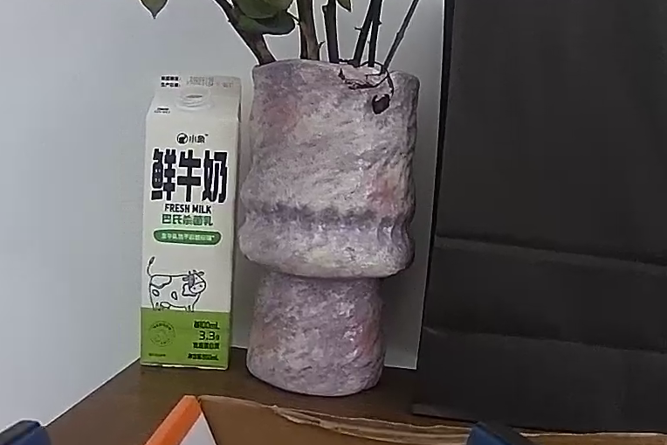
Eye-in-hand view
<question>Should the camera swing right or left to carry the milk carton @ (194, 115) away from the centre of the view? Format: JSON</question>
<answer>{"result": "right"}</answer>
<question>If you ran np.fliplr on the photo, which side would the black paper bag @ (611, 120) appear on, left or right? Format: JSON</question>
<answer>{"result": "left"}</answer>
